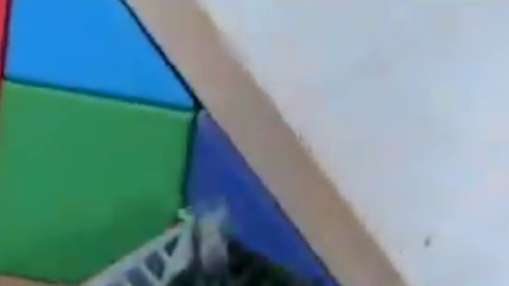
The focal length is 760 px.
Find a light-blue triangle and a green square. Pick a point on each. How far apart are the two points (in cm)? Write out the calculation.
Light-blue triangle: at (74, 37), depth: about 12.9 cm
Green square: at (86, 165), depth: about 13.2 cm
Difference in the image plane: about 2.2 cm
Depth difference = 13.2 - 12.9 = 0.3 cm
Distance = sqrt(difference in the image plane^2 + depth difference^2) = sqrt(2.2^2 + 0.3^2) = 2.2 cm
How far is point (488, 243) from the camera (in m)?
0.141
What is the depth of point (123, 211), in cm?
13.3
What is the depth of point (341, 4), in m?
0.135
